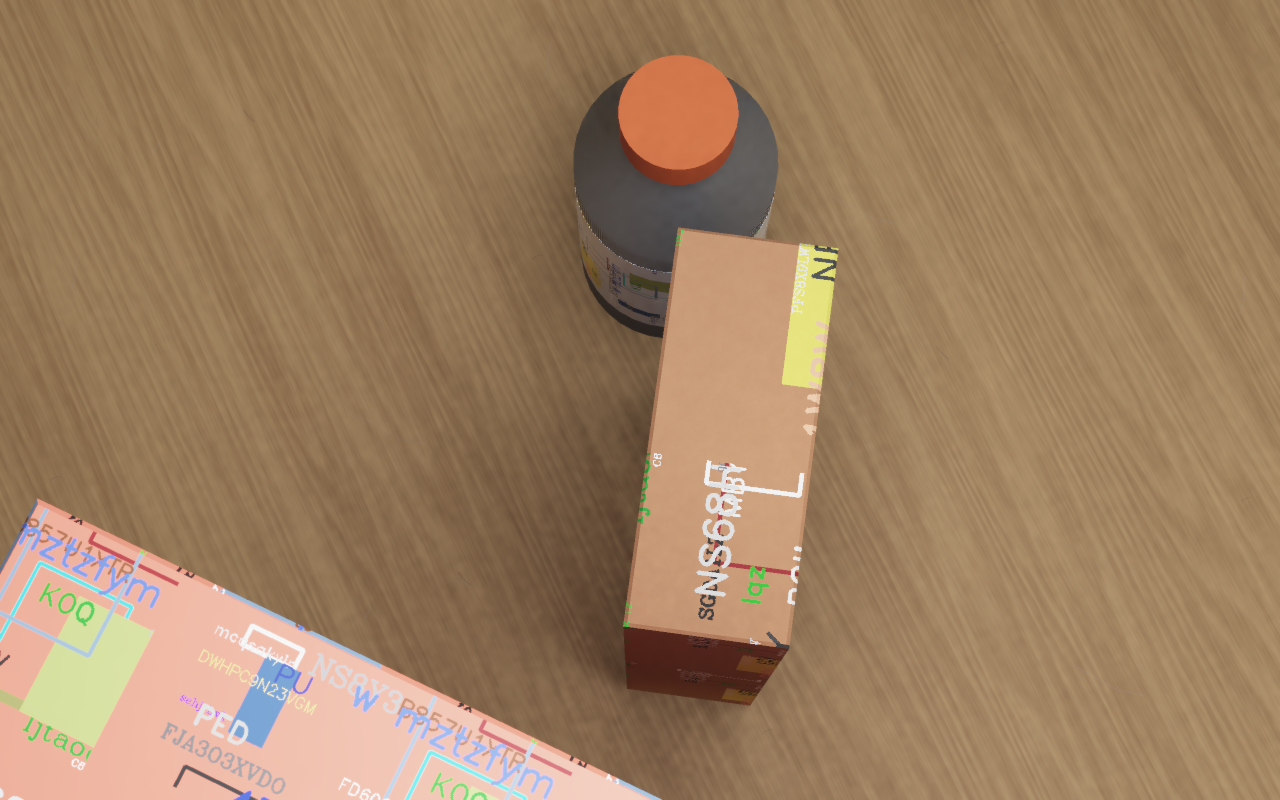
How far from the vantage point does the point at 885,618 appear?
669mm

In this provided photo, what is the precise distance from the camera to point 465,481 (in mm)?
677

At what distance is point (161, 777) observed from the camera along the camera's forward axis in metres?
0.346

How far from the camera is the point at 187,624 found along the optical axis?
0.350 meters

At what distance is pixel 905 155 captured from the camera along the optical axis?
698mm

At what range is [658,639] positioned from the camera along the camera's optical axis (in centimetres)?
50.9

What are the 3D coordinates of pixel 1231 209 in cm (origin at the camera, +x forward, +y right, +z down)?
(69.4, 18.2, -5.8)

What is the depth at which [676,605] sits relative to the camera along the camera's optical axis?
49.2cm

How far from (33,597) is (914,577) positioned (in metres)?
0.366

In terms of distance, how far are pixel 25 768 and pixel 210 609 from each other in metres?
0.037

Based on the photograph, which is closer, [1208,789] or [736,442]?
[736,442]

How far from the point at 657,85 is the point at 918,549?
18.1 centimetres

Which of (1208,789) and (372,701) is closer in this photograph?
(372,701)

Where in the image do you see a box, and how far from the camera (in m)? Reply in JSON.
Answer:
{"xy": [727, 466], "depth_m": 0.498}

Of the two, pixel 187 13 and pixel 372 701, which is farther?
pixel 187 13

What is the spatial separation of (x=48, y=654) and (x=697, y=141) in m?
0.259

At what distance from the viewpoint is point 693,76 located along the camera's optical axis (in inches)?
22.28

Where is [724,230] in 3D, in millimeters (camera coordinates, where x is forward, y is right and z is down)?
(593, 22, -45)
